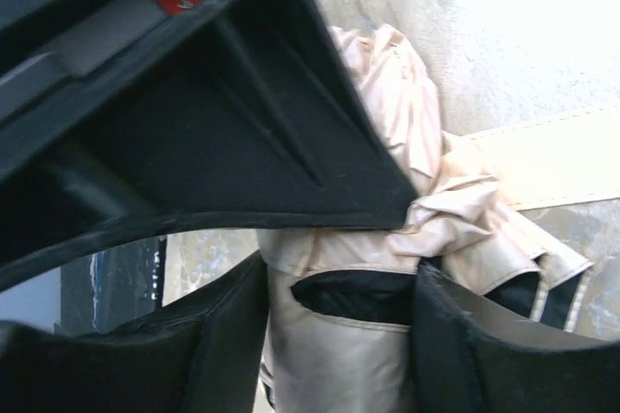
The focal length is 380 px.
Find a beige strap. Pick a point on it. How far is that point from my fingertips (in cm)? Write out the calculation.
Where the fingertips would meet: at (333, 277), depth ~ 14.8 cm
Beige strap: at (616, 150), depth ~ 11.7 cm
Forward = object depth - fingertip depth = 11.7 - 14.8 = -3.1 cm
Right of the fingertips ~ 8.9 cm
Down from the fingertips ~ -4.5 cm
Straight-line distance = sqrt(forward**2 + right**2 + down**2) = sqrt((-3.1)**2 + 8.9**2 + (-4.5)**2) = 10.4 cm
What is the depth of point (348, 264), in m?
0.119
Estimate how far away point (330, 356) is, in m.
0.120
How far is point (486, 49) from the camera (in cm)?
13.3
